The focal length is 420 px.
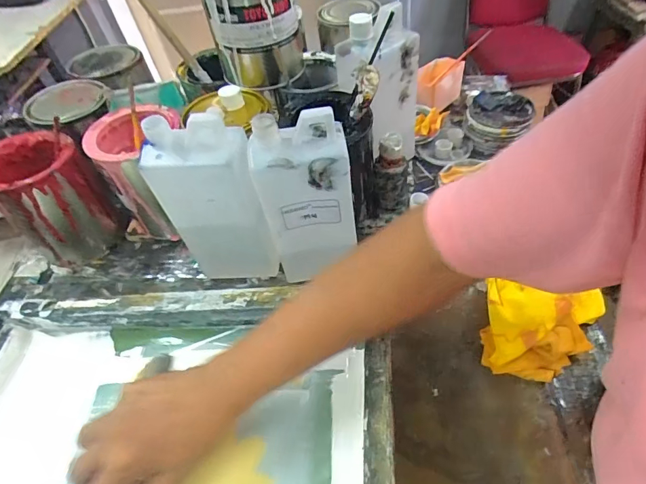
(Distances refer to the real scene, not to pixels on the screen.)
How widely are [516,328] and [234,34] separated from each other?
458 millimetres

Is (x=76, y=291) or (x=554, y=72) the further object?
(x=554, y=72)

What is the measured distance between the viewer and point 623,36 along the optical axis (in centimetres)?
152.8

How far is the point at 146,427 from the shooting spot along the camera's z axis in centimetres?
34.3

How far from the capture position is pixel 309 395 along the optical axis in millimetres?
436

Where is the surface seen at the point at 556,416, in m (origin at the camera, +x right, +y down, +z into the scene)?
(0.230, 0.172, 0.387)

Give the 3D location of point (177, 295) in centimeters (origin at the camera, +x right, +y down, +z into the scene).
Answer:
(-16.4, 6.1, 49.3)

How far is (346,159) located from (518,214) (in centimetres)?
17.2

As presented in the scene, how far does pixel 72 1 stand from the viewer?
1460 millimetres

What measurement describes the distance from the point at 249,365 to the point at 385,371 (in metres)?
0.130

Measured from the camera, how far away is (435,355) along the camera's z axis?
572 millimetres

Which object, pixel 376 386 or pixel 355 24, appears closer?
pixel 376 386

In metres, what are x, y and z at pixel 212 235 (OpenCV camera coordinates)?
(-0.124, -0.007, 0.489)

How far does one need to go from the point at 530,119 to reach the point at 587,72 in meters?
1.365

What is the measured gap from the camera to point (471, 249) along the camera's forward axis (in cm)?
30.5

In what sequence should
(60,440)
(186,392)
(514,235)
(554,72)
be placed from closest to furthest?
(514,235) < (186,392) < (60,440) < (554,72)

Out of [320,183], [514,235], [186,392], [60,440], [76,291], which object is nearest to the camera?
[514,235]

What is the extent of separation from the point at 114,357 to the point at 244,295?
6.48 inches

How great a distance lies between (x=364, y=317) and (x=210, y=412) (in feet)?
0.484

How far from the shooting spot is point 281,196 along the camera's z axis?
42.2cm

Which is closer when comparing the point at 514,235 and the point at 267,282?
the point at 514,235

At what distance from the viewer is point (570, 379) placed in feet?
1.336

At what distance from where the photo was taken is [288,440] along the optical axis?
1.346 feet
